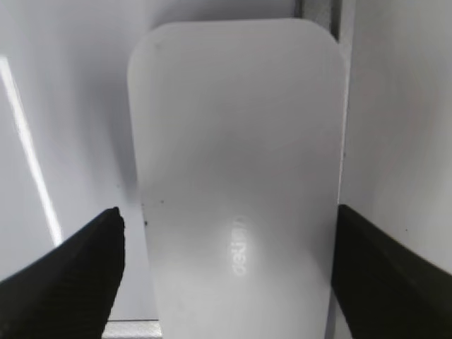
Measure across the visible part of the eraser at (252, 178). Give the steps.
Real span ≈ 6.3 cm
Edges: (138, 178), (338, 178)
Span in pixels = 338 - 138 = 200 px
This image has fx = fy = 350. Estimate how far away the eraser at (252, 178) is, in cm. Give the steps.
Depth = focal length × real span / span in pixels = 350 × 6.3 / 200 = 11.0 cm
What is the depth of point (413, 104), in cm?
13.8
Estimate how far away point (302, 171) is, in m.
0.107
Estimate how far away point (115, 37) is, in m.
0.124
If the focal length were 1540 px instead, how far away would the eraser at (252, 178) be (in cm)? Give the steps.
Depth = focal length × real span / span in pixels = 1540 × 6.3 / 200 = 48.5 cm
